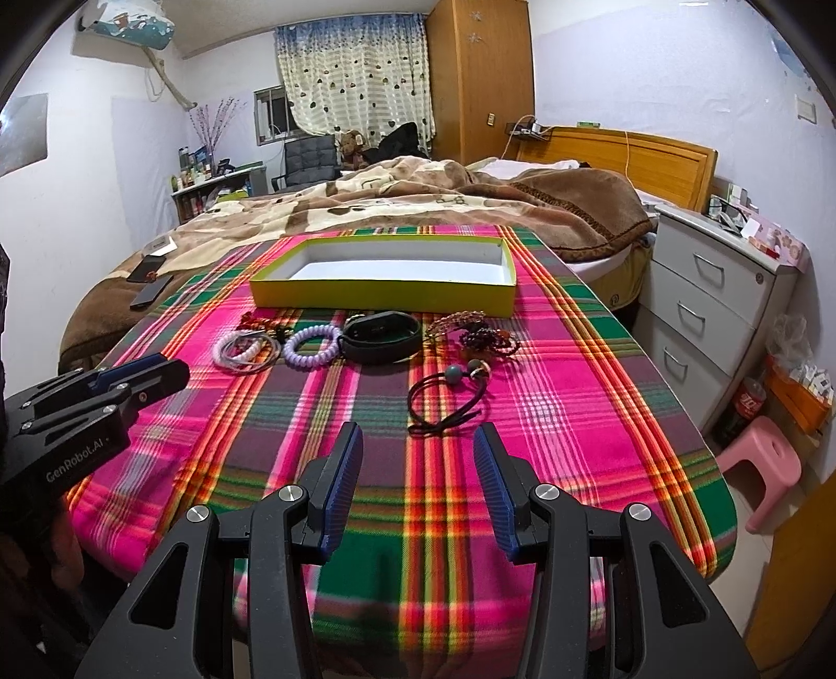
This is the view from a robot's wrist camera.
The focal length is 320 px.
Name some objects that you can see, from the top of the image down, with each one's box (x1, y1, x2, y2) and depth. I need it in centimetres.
brown blanket: [59, 157, 652, 372]; 78.8 cm
yellow-green box: [250, 235, 516, 318]; 37.9 cm
black smartphone: [130, 274, 174, 310]; 57.7 cm
black smart band: [338, 311, 423, 365]; 26.9 cm
brown beaded bracelet: [459, 321, 521, 358]; 23.4 cm
purple coil hair tie: [282, 325, 342, 369]; 24.6 cm
black cord bracelet: [408, 359, 490, 437]; 21.1 cm

